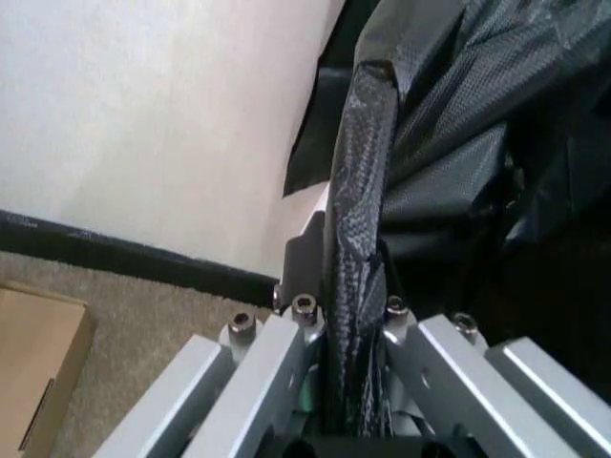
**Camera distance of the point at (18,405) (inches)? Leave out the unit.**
10.9

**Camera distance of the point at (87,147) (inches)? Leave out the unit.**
13.4

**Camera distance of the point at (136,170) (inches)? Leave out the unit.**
14.2

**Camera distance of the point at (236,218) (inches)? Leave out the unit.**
16.4

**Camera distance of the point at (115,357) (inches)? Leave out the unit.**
15.3

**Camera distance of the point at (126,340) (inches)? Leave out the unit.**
16.0

